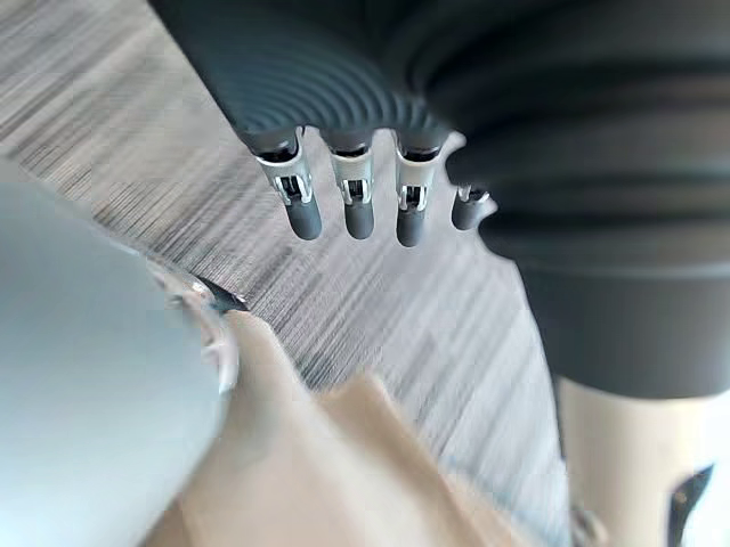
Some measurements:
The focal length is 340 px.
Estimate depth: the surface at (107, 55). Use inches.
About 19.6 in.
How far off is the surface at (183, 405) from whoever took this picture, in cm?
About 11.0 cm.
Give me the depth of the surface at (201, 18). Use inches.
About 2.4 in.
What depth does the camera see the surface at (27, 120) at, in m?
About 0.449 m.
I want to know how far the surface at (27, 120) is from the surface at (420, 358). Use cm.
About 68.8 cm.
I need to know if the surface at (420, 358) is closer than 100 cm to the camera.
Yes.
